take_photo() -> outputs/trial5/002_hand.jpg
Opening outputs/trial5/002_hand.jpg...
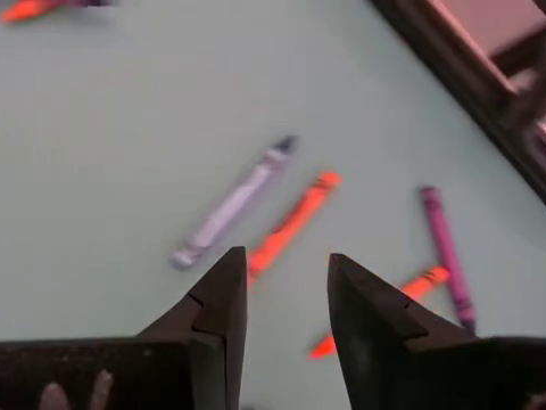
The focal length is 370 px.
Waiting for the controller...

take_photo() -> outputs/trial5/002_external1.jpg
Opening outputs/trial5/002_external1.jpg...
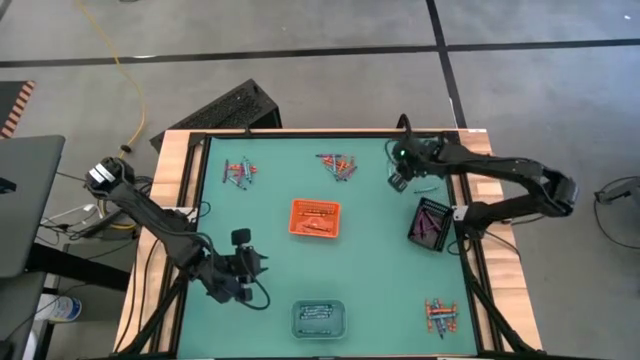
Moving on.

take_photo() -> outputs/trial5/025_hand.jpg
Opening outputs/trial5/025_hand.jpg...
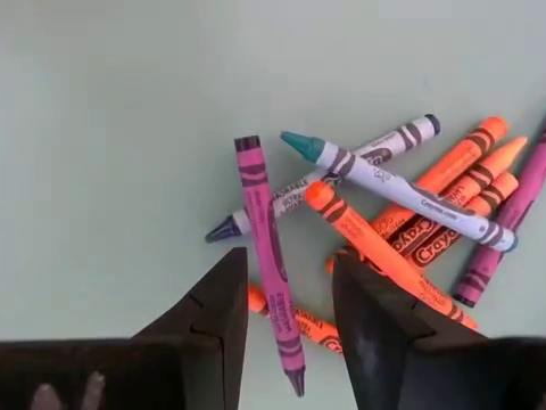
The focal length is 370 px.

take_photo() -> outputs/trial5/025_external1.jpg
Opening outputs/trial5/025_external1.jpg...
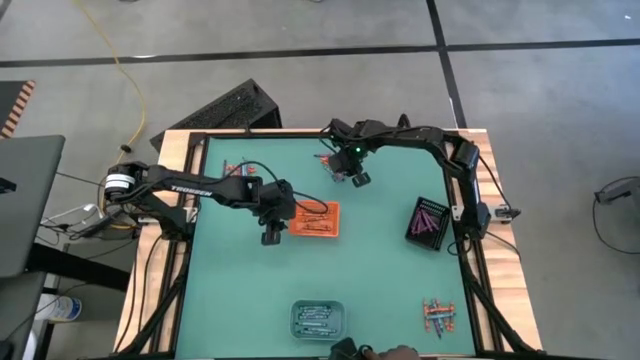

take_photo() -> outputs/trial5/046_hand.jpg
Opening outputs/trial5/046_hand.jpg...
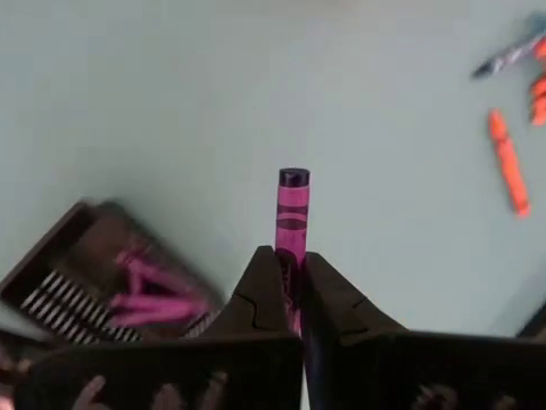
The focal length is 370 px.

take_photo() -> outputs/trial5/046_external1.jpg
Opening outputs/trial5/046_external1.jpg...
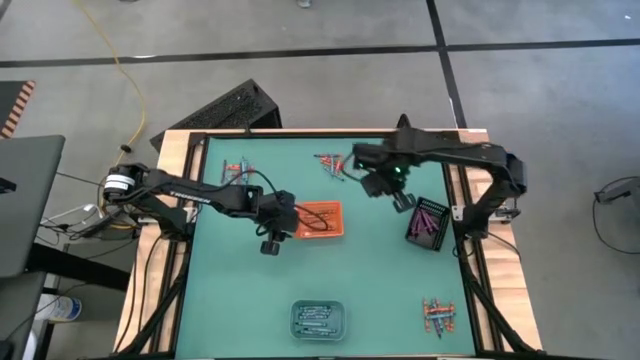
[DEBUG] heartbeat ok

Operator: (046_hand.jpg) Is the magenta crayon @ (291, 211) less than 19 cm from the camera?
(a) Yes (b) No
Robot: a
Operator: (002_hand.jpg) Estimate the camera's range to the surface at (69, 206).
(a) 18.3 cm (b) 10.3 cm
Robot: a
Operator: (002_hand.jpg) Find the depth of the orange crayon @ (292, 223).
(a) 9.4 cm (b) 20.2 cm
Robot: b
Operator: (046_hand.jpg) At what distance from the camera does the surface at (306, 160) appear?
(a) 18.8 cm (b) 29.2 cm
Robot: b
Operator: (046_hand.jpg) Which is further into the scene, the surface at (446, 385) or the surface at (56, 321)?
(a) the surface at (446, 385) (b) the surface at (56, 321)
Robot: b
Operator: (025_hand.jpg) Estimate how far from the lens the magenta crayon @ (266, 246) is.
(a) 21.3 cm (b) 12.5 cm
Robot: b
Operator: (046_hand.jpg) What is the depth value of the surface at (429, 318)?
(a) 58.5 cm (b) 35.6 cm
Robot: b
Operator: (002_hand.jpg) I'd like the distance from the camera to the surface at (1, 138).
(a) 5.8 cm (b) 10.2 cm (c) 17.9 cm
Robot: c
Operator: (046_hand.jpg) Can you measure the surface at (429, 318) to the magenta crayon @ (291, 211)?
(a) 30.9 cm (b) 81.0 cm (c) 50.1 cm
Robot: a
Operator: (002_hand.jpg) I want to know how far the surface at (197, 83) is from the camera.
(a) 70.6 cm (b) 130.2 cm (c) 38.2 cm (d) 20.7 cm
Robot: d
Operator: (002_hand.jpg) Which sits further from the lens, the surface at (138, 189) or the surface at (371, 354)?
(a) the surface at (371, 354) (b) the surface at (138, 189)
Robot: b
